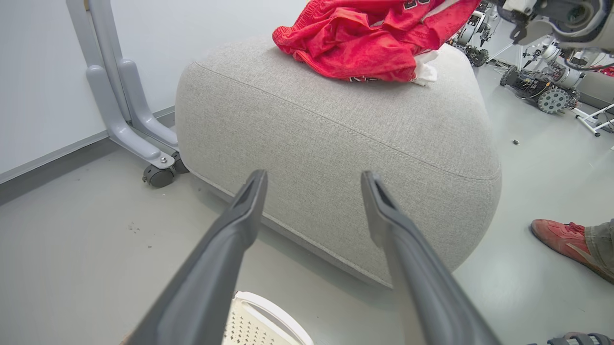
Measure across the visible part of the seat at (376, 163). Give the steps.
Actual size ≈ 52.0 cm
Edges: (180, 152), (500, 170)
Apparent size = √((500 - 180)² + (170 - 152)²) = 321 px
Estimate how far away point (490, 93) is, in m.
1.794
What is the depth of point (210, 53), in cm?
39.6
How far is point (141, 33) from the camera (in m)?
0.536
